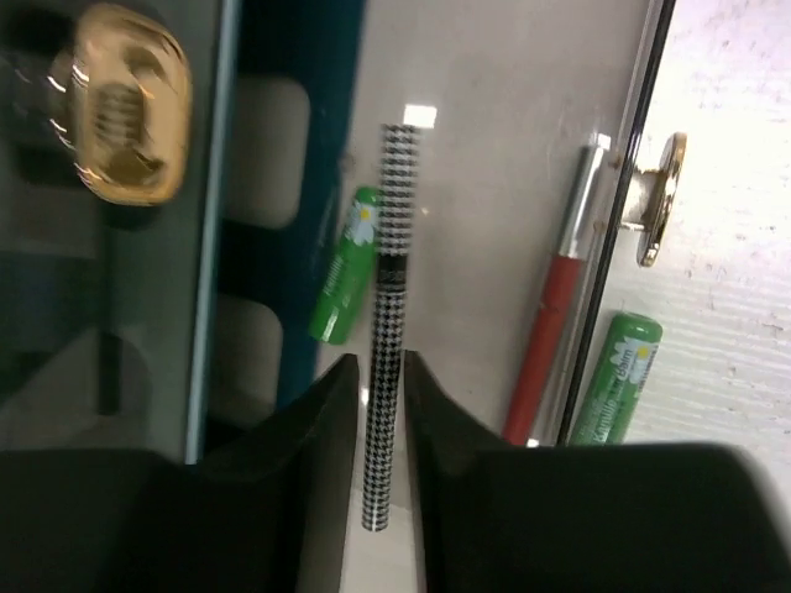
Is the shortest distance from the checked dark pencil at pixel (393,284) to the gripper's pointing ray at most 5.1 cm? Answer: Yep.
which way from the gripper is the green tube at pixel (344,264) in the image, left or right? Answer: Left.
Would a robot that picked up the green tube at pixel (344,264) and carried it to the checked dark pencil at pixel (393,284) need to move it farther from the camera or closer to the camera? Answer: Closer.
